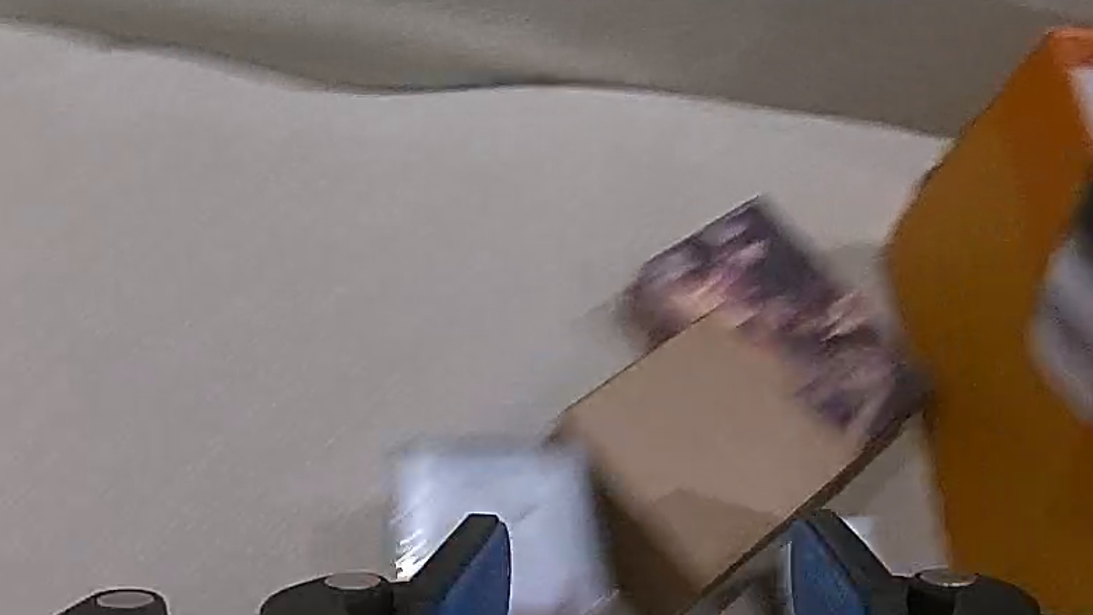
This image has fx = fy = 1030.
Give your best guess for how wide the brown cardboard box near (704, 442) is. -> About 6.0 cm.
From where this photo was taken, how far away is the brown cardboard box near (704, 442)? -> That's 24.0 cm.
